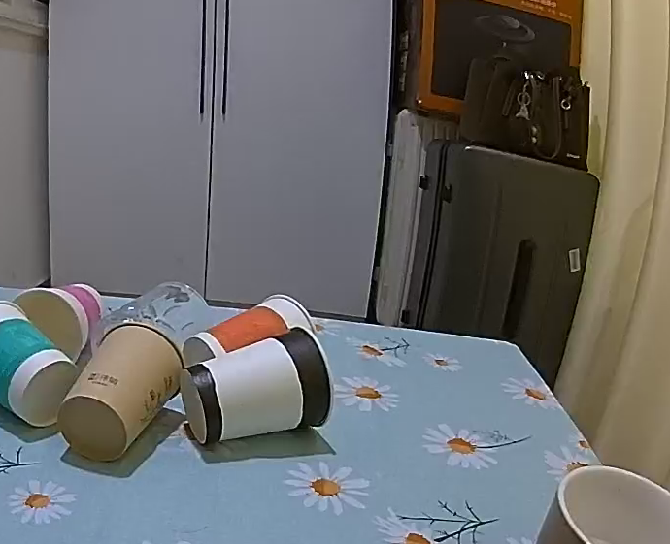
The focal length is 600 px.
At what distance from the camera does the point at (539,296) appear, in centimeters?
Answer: approx. 131.5cm
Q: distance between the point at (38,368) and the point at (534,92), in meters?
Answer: approx. 1.212m
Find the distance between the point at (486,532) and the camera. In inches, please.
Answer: approx. 13.6in
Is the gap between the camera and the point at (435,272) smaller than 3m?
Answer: yes
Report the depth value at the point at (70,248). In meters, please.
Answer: approx. 1.740m
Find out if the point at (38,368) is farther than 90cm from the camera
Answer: no
